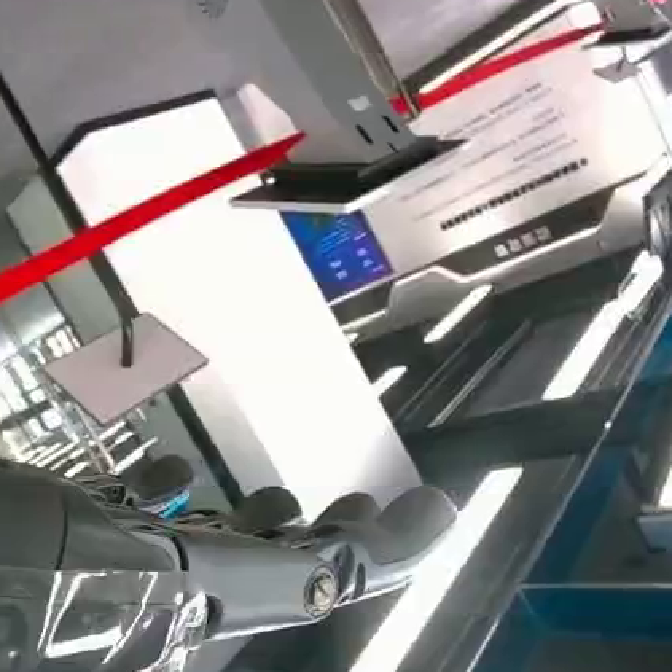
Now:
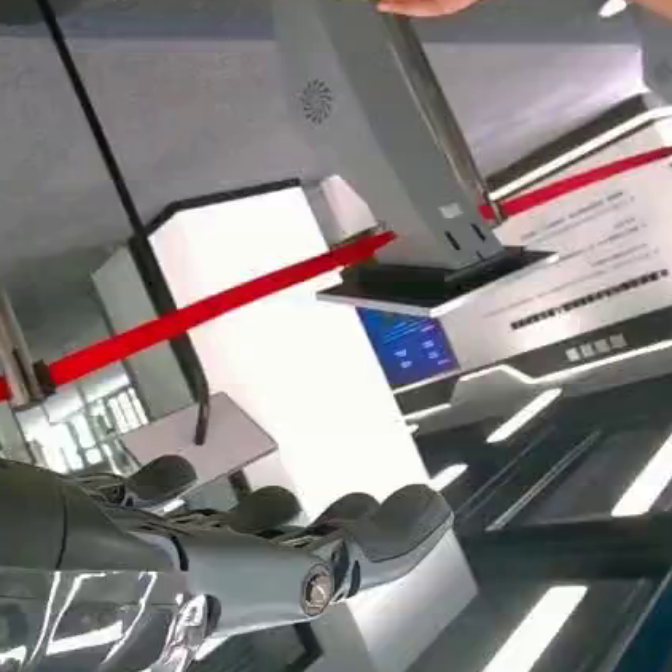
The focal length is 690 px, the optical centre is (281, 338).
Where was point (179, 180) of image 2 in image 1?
[85, 99]
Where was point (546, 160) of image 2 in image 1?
[465, 54]
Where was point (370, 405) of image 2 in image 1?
[307, 318]
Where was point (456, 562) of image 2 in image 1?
[401, 459]
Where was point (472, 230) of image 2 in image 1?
[383, 122]
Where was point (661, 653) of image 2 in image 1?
[591, 519]
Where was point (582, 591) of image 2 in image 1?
[518, 472]
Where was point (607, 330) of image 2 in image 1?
[532, 223]
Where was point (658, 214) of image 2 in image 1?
[575, 102]
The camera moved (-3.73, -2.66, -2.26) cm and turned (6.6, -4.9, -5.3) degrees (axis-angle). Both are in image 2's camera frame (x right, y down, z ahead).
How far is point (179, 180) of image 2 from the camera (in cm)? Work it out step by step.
In image 1: (85, 99)
Lens distortion: small
Corrected for the turn = (85, 99) rotated by (-6.6, 4.9, 5.3) degrees = (171, 175)
Shift in x = 171 - 179 = -8 px, too small to triangulate
Depth by eye ≈ 338.6 cm
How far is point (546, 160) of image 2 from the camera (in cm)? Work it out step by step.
In image 1: (465, 54)
Lens distortion: small
Corrected for the turn = (465, 54) rotated by (-6.6, 4.9, 5.3) degrees = (543, 157)
Shift in x = 543 - 546 = -3 px, too small to triangulate
Depth by eye ≈ 589.7 cm
